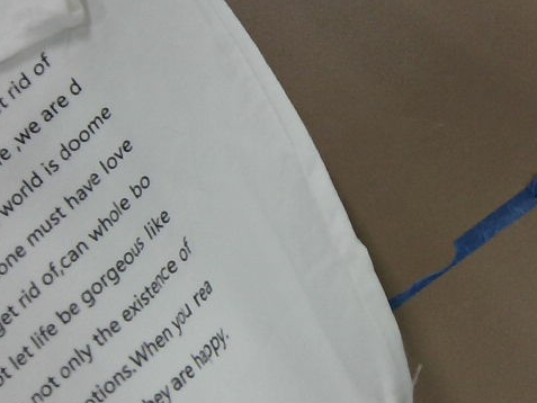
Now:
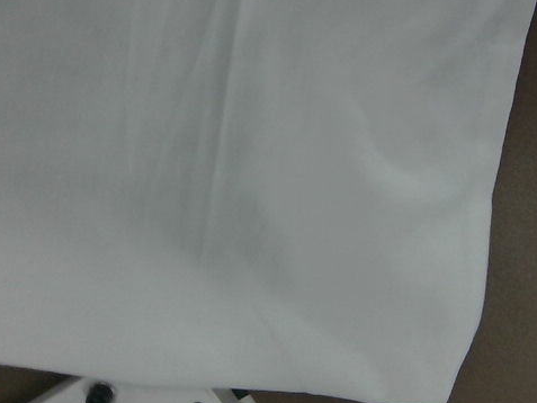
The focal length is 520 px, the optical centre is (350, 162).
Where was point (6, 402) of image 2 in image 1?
out of view
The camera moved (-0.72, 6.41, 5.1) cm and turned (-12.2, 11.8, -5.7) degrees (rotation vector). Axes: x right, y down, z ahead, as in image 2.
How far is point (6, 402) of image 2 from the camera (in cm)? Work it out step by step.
In image 1: out of view, so can't triangulate
Depth ≈ 23.7 cm
